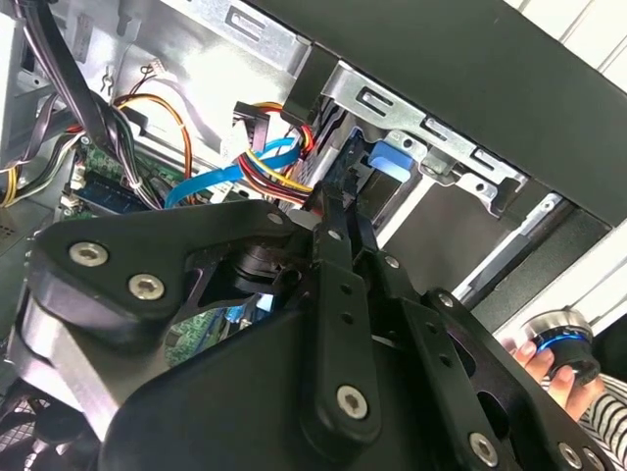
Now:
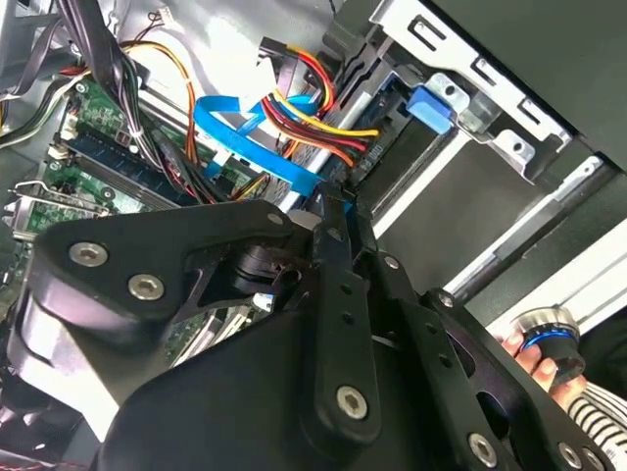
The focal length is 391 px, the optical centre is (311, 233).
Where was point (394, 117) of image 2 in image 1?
[359, 168]
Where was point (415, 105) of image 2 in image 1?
[376, 159]
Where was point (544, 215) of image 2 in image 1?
[513, 248]
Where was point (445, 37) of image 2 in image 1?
[392, 103]
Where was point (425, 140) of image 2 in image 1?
[391, 187]
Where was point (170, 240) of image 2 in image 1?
on the gripper
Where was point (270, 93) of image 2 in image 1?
[245, 153]
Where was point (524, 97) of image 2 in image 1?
[475, 148]
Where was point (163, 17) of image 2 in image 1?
[154, 69]
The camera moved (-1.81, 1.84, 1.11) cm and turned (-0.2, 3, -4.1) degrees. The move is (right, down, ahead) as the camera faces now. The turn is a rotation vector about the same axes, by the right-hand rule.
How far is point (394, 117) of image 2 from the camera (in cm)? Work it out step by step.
Match in image 1: (359, 168)
Lens distortion: small
Without the rotation = (359, 168) rotated by (0.2, -3, 4.1) degrees = (343, 170)
Parallax in y = 170 - 117 = 53 px
Pixels from centre = 170 - 233 = -63 px
Depth = (focal length * move down - pixels from centre * move ahead) / parallax = (391 * 1.84 - (-63) * 1.11) / 53 = (719.44 - (-69.93)) / 53 = 789.37 / 53 = 14.9 cm
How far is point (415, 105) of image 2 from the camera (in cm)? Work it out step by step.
Match in image 1: (376, 159)
Lens distortion: small
Without the rotation = (376, 159) rotated by (0.2, -3, 4.1) degrees = (360, 162)
Parallax in y = 162 - 105 = 57 px
Pixels from centre = 162 - 233 = -71 px
Depth = (focal length * move down - pixels from centre * move ahead) / parallax = (391 * 1.84 - (-71) * 1.11) / 57 = (719.44 - (-78.81)) / 57 = 798.25 / 57 = 14.0 cm
